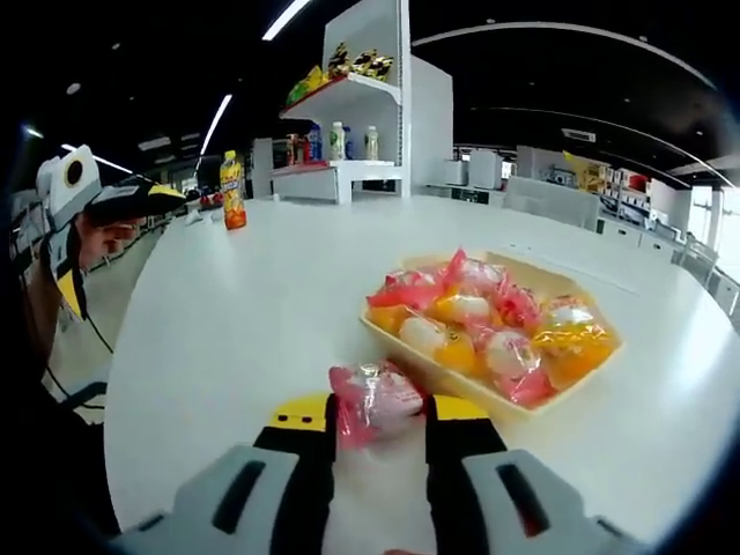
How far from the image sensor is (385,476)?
0.086m

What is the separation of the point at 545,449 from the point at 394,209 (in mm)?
723

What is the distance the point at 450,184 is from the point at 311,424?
2727mm

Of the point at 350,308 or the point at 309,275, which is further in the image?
the point at 309,275

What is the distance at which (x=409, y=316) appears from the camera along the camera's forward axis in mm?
150

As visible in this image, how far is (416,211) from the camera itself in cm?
72.0

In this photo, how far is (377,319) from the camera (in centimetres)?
15.2

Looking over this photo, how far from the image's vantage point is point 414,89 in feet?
7.235

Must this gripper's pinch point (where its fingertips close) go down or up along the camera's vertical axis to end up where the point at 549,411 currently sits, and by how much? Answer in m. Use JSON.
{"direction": "down", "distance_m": 0.027}

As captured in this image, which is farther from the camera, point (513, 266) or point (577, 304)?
point (513, 266)

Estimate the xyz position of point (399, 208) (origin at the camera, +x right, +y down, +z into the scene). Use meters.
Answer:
(0.060, -0.221, 0.755)

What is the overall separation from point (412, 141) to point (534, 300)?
2749 mm

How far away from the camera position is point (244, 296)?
0.792 feet

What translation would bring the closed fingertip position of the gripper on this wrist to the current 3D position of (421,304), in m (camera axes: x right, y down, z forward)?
(0.015, -0.038, 0.028)

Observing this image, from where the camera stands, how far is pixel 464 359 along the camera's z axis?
125 millimetres

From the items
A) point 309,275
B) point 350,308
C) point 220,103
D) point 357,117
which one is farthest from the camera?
point 220,103

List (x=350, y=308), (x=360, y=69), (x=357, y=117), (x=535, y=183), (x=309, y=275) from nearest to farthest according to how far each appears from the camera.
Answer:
(x=350, y=308), (x=309, y=275), (x=360, y=69), (x=535, y=183), (x=357, y=117)

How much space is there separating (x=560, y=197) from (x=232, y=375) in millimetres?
1128

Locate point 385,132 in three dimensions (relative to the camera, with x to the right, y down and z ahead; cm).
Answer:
(2.2, -66.5, 97.1)

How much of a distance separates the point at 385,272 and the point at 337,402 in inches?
8.35

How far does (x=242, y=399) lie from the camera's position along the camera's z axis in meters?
0.122

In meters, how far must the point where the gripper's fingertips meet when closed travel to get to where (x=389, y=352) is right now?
0.018

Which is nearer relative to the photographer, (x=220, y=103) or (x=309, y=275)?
(x=309, y=275)

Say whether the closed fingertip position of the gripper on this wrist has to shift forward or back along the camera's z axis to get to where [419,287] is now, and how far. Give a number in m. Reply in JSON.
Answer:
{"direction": "forward", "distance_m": 0.029}

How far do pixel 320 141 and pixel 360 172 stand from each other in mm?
360

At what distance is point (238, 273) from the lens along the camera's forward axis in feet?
0.992

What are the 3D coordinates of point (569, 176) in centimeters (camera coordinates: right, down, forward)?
(519.7, -280.7, 478.2)
